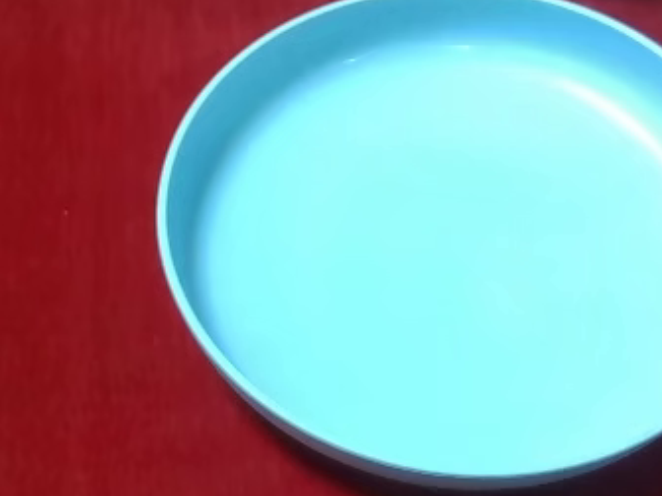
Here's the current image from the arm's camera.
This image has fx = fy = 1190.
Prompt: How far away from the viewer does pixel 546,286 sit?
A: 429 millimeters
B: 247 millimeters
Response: A: 429 millimeters

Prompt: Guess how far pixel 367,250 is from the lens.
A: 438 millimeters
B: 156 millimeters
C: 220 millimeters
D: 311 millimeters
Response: A: 438 millimeters

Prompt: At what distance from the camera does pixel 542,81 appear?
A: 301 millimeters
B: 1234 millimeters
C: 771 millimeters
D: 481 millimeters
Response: D: 481 millimeters

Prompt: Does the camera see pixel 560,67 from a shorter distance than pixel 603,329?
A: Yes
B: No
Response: B: No

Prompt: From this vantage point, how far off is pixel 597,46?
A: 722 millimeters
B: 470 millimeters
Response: B: 470 millimeters

